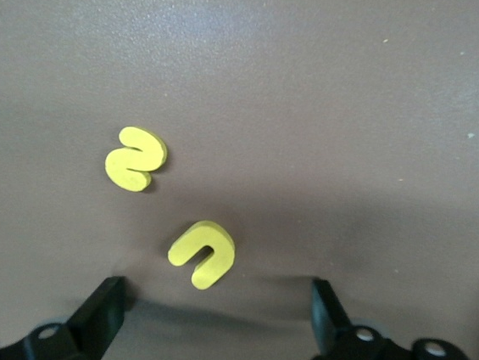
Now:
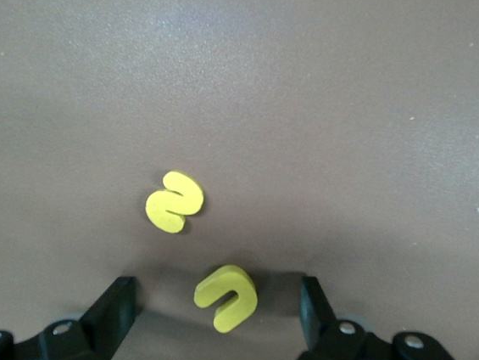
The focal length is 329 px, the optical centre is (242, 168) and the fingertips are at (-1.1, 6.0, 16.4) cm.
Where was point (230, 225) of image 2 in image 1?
[198, 178]
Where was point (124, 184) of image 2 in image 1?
[82, 147]
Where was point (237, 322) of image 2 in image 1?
[216, 277]
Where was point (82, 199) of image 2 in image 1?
[43, 168]
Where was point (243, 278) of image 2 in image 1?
[217, 232]
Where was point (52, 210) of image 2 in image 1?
[15, 182]
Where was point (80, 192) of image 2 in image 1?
[40, 160]
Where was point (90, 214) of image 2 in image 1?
[53, 182]
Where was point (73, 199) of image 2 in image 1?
[34, 169]
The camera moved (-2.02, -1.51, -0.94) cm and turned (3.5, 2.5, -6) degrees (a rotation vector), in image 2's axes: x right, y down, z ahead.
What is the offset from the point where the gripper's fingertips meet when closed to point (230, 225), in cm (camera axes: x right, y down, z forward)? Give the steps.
Same point in image 1: (198, 178)
Lens distortion: small
Corrected for the turn = (198, 178) rotated by (-3.5, -2.5, 6) degrees = (181, 193)
Shift in x = 181 - 230 = -49 px
Pixels from centre = 181 - 242 = -61 px
Depth = (focal length * move right - pixels from centre * move ahead) / shift = (329 * (-2.02) - (-61) * (-0.94)) / (-49) = (-664.58 - 57.34) / (-49) = -721.92 / (-49) = 14.7 cm
Right of the camera = (x - centre x) * depth / focal length = (230 - 242) * 14.7 / 329 = -0.5 cm
Down from the camera = (y - centre y) * depth / focal length = (225 - 168) * 14.7 / 329 = 2.5 cm
Offset = (right, down, depth) - fingertips = (-0.5, 2.5, 14.7) - (-1.1, 6.0, 16.4) = (0.6, -3.5, -1.7) cm
If I closed now, would that point be between the fingertips? no
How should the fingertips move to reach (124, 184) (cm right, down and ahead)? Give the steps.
Same point in image 1: (82, 147)
Lens distortion: small
Corrected for the turn = (82, 147) rotated by (-3.5, -2.5, 6) degrees = (67, 149)
Shift in x = 67 - 124 = -57 px
Pixels from centre = 67 - 242 = -175 px
Depth = (focal length * move right - pixels from centre * move ahead) / shift = (329 * (-2.02) - (-175) * (-0.94)) / (-57) = (-664.58 - 164.5) / (-57) = -829.08 / (-57) = 14.5 cm
Right of the camera = (x - centre x) * depth / focal length = (124 - 242) * 14.5 / 329 = -5.2 cm
Down from the camera = (y - centre y) * depth / focal length = (184 - 168) * 14.5 / 329 = 0.7 cm
Offset = (right, down, depth) - fingertips = (-5.2, 0.7, 14.5) - (-1.1, 6.0, 16.4) = (-4.1, -5.3, -1.9) cm
If I closed now, would that point be between the fingertips? no
